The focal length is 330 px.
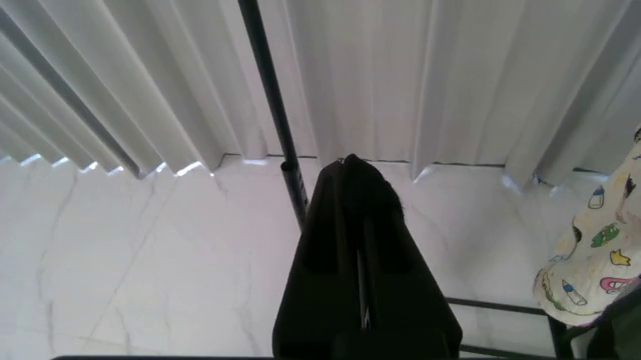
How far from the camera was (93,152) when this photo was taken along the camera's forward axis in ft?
5.087

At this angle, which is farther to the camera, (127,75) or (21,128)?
(21,128)

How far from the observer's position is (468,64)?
1.060 m

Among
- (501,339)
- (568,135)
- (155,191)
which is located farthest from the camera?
(155,191)

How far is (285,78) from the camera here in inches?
46.25

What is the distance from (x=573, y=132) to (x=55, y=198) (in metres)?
2.210

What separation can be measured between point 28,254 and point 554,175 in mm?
2194

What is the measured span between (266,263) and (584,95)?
47.81 inches

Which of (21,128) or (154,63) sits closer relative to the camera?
(154,63)

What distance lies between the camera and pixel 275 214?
135.4cm

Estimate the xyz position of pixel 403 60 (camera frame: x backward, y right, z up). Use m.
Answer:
(-1.078, 0.284, 0.406)

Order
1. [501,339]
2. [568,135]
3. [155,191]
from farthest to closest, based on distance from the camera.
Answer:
[155,191]
[568,135]
[501,339]

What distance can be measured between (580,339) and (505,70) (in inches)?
34.12

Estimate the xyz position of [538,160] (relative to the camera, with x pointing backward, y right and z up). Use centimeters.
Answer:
(-121.5, 83.2, 8.2)

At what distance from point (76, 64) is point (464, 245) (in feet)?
5.147

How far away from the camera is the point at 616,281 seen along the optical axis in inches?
15.73

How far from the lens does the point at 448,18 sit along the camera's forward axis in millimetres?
940

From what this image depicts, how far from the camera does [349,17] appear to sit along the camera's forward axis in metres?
0.989

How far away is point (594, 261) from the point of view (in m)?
0.411

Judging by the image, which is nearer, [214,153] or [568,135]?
[568,135]

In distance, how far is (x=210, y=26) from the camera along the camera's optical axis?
107.9 centimetres

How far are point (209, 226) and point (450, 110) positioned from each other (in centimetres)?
106.4

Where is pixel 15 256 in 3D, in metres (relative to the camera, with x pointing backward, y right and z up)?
(-1.389, -1.309, -0.322)
